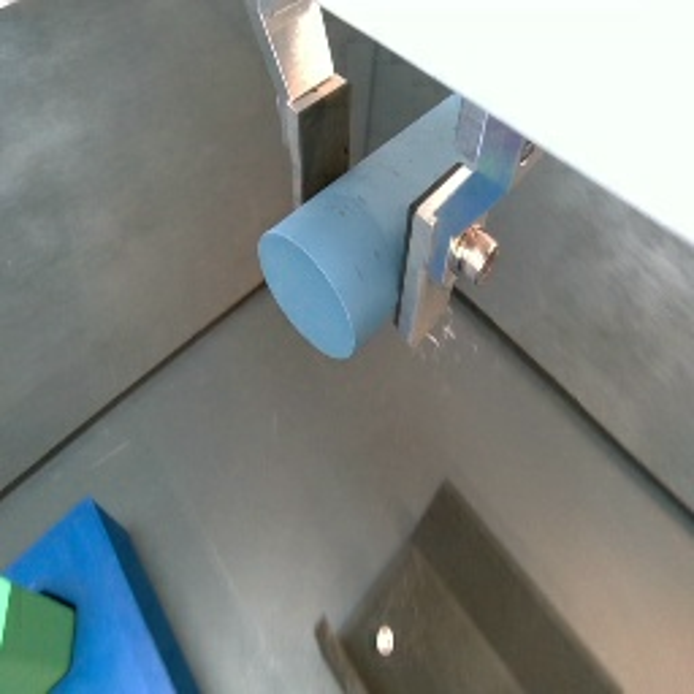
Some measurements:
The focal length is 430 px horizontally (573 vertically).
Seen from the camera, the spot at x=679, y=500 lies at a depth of 11 inches.
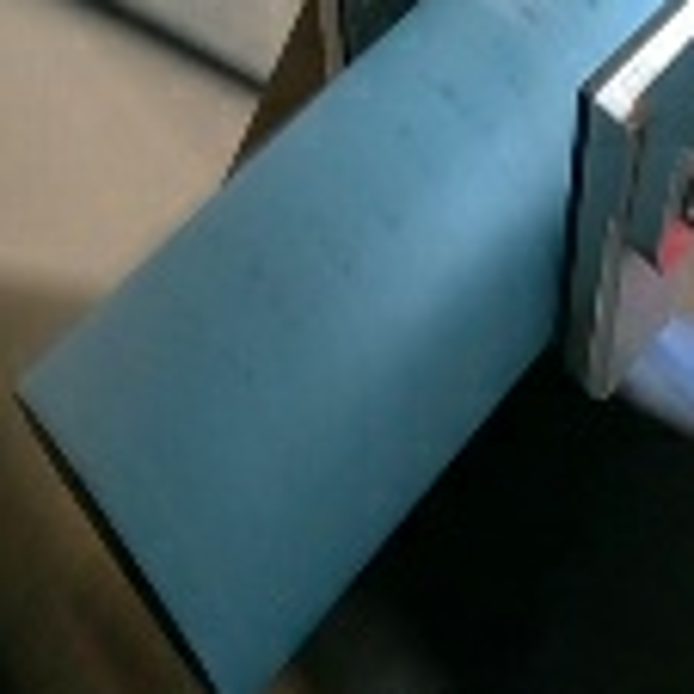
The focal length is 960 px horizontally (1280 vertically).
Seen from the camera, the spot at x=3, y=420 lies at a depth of 6 inches.
